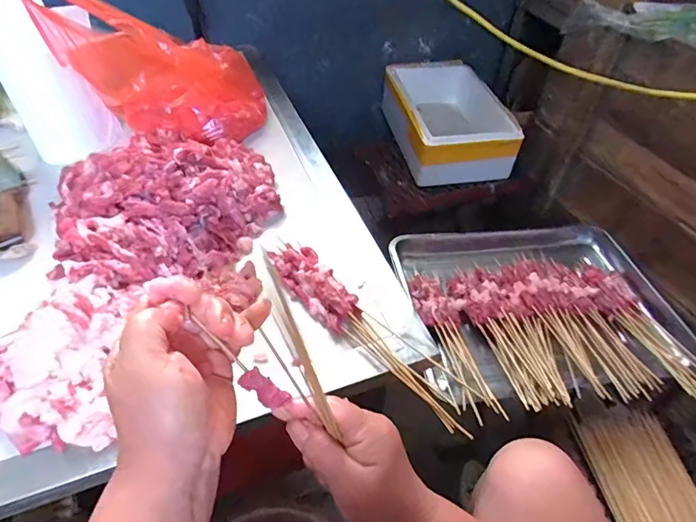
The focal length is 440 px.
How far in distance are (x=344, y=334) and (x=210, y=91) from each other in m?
0.429

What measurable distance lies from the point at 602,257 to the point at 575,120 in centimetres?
29.5

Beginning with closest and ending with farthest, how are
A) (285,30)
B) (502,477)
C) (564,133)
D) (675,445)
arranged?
(502,477), (675,445), (564,133), (285,30)

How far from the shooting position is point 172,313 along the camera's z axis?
0.909 feet

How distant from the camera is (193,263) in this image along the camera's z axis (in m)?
0.505

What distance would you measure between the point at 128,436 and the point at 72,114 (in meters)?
0.554

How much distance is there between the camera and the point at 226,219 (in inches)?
21.63

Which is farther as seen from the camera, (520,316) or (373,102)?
(373,102)

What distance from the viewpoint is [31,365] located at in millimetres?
394

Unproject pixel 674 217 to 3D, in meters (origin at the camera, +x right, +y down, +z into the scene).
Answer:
(0.577, -0.077, 0.773)

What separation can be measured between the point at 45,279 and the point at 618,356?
75.9 cm

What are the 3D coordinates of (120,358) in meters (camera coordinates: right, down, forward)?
(-0.128, 0.055, 0.252)

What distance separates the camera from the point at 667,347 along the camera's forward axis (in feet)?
2.171

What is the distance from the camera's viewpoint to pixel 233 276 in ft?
1.657

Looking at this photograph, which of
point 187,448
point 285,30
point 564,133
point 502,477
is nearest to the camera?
point 187,448

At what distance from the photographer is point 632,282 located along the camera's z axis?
0.762m

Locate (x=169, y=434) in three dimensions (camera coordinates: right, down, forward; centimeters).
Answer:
(-9.7, 9.5, 24.4)

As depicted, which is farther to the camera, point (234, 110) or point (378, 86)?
point (378, 86)

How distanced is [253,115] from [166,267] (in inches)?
13.82

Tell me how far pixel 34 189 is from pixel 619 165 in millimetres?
998

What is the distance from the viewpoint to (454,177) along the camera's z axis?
1006 mm

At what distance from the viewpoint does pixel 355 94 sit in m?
1.173

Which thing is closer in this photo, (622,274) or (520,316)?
(520,316)
